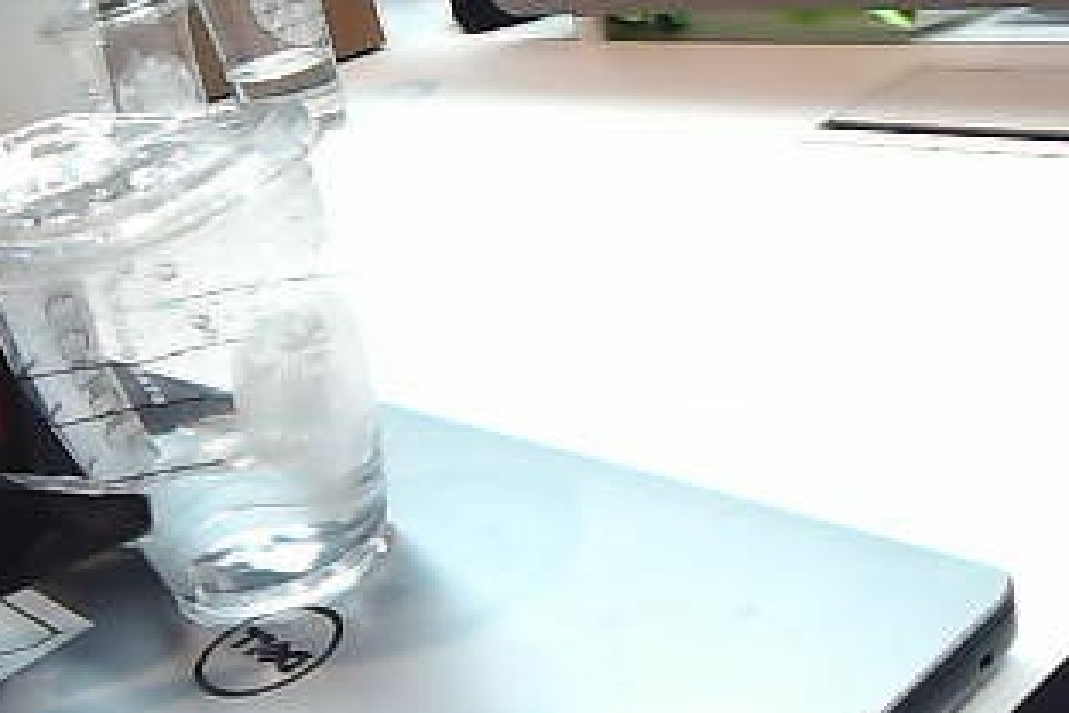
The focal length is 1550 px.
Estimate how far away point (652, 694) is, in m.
0.36
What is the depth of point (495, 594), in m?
0.41
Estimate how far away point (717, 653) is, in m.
0.37
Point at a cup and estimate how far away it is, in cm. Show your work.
Location: (125, 42)
Edge pixels: (67, 62), (189, 44)
Size in pixels = √((189 - 67)² + (62 - 44)²) = 123 px
Actual size ≈ 7.4 cm
Distance from the camera = focal length × actual size / size in pixels = 1550 × 7.4 / 123 = 93.3 cm
